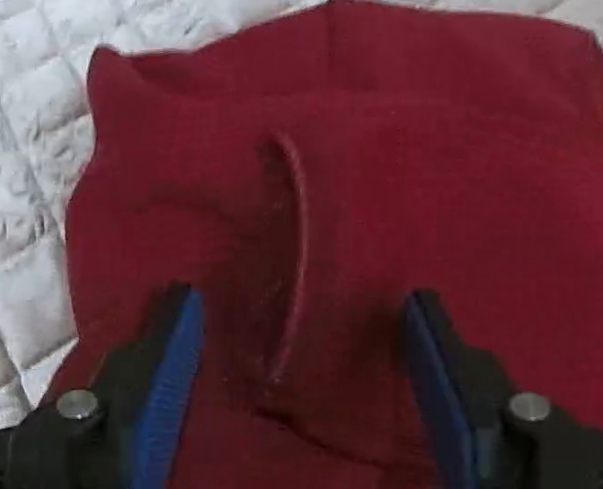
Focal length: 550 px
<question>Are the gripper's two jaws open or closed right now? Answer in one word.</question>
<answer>Open</answer>
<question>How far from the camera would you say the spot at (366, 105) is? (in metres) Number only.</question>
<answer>0.150</answer>
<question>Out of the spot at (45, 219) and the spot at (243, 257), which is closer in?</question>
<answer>spot at (243, 257)</answer>
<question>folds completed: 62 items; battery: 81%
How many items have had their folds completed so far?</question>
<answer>62 items</answer>
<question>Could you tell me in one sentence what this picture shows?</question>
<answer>A gripper with two black and blue fingers is held over a piece of dark red fabric lying on a white quilted surface.</answer>
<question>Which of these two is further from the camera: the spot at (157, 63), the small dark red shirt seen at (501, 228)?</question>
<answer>spot at (157, 63)</answer>
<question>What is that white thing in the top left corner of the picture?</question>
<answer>A quilted fabric surface</answer>
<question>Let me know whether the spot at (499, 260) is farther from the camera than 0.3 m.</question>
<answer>no</answer>
